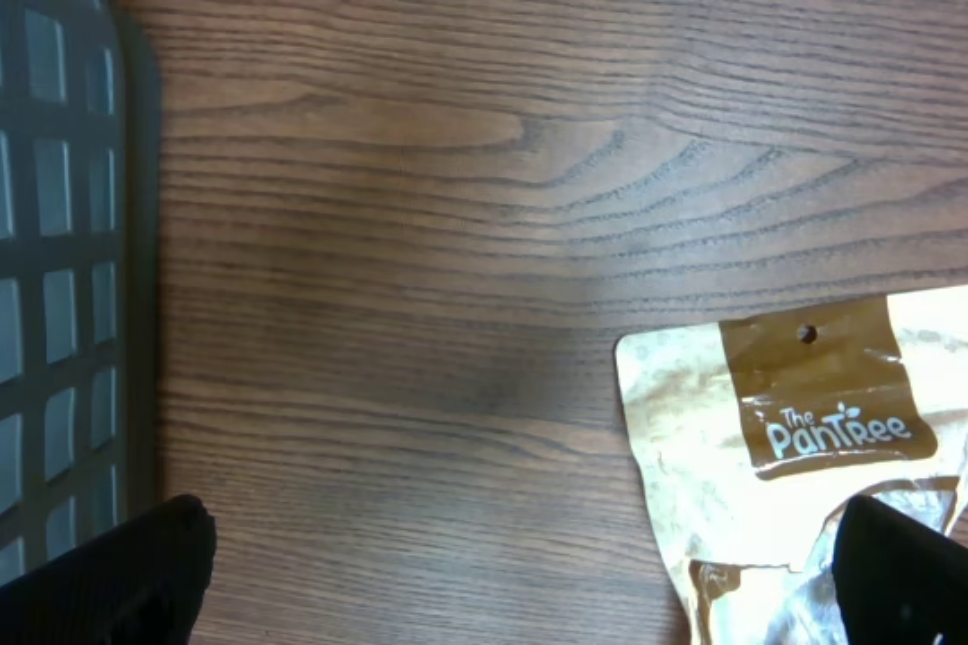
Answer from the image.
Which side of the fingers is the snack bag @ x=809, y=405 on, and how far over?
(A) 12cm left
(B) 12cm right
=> B
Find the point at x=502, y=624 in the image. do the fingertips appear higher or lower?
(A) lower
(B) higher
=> B
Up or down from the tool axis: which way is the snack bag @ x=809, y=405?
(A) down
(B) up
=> A
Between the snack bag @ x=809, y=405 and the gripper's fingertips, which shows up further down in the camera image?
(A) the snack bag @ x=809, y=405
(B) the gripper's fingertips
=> B
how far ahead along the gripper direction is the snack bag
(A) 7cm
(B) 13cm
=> B
